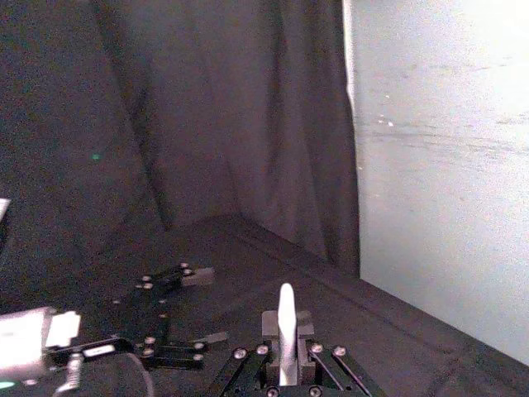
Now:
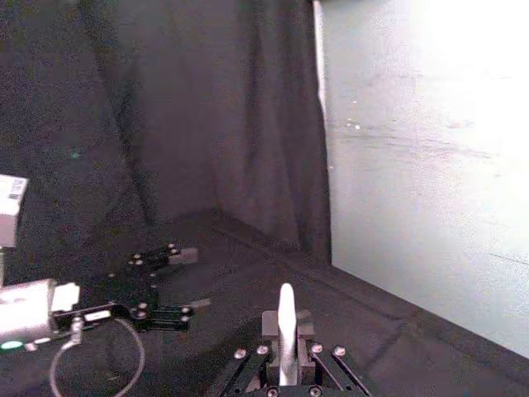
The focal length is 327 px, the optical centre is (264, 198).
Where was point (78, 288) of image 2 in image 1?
[78, 318]
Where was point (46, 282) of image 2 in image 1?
[43, 311]
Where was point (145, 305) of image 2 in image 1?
[152, 340]
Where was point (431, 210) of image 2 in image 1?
[477, 217]
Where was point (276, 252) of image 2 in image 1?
[302, 264]
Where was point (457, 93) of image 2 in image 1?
[512, 84]
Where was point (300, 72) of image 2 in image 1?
[327, 65]
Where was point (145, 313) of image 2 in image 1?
[152, 349]
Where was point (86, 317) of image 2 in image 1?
[86, 352]
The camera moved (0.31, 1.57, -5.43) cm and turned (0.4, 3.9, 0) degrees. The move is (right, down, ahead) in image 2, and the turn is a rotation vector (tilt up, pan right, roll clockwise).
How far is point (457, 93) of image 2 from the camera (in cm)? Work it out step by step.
Same point in image 1: (512, 84)
Lens distortion: small
Without the rotation = (512, 84) rotated by (-0.4, -3.9, 0) degrees = (478, 92)
Shift in x = 478 - 457 = 21 px
Pixels from centre = 478 - 264 = 214 px
Depth = (focal length * move right - pixels from centre * move ahead) / shift = (327 * 0.31 - 214 * (-5.43)) / 21 = (101.37 - (-1162.02)) / 21 = 1263.39 / 21 = 60.2 cm
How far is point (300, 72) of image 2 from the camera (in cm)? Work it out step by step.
Same point in image 1: (327, 65)
Lens distortion: small
Without the rotation = (327, 65) rotated by (-0.4, -3.9, 0) degrees = (304, 69)
Shift in x = 304 - 300 = 4 px, too small to triangulate
Depth by eye ≈ 78.9 cm
